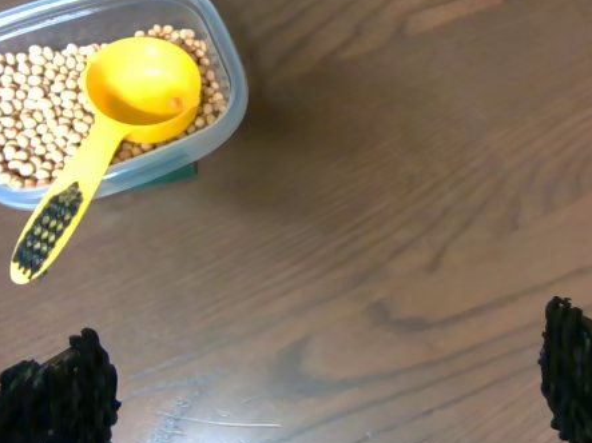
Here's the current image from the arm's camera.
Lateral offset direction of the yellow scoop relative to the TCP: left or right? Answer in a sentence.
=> For alignment with the yellow scoop, the direction of travel is left.
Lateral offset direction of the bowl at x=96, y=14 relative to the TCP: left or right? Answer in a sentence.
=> For alignment with the bowl at x=96, y=14, the direction of travel is left.
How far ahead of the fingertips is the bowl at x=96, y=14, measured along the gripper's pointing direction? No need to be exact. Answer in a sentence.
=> Moving straight along its axis, the tool tip reaches the level of the bowl at x=96, y=14 after 21 cm.
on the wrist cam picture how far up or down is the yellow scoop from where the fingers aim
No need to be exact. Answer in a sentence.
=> In end-effector coordinates, the vertical delta from the gripper's pointing axis to the yellow scoop is 3 cm up.
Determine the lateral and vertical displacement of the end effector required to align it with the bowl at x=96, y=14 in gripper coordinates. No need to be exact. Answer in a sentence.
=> The alignment correction needed for the bowl at x=96, y=14 in the tool frame is 13 cm left and 7 cm up.
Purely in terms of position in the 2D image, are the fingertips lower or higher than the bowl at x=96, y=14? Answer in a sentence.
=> The fingertips are lower in the 2D image.
